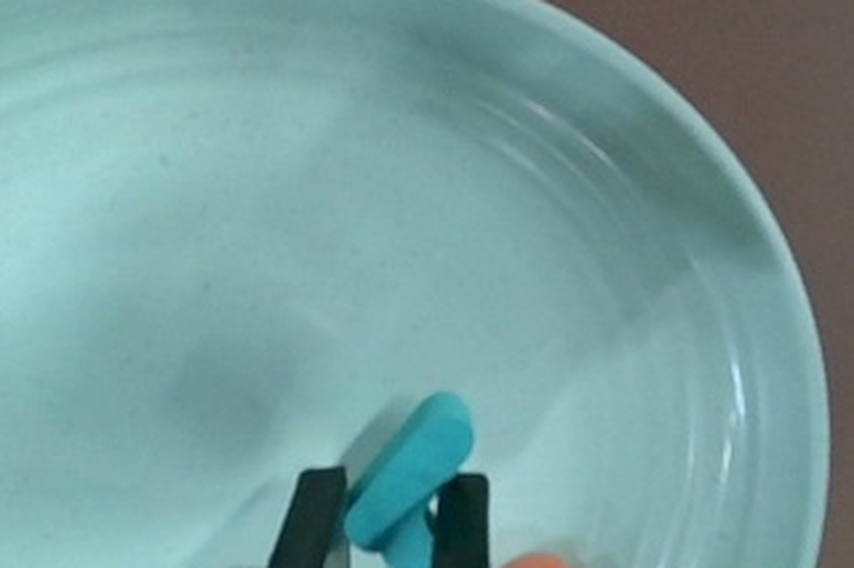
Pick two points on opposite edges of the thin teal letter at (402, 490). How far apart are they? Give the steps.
True size ≈ 2.5 cm
Opposite edges: (379, 557), (437, 393)
Size in pixels = √((437 - 379)² + (557 - 393)²) = 174 px
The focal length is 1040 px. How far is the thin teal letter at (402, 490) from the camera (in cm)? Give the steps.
Distance = focal length × true size / size in pixels = 1040 × 2.5 / 174 = 14.9 cm
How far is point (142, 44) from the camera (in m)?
0.134
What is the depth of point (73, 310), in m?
0.151
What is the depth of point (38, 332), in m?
0.150
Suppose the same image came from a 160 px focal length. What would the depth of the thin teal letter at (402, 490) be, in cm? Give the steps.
Distance = focal length × true size / size in pixels = 160 × 2.5 / 174 = 2.3 cm
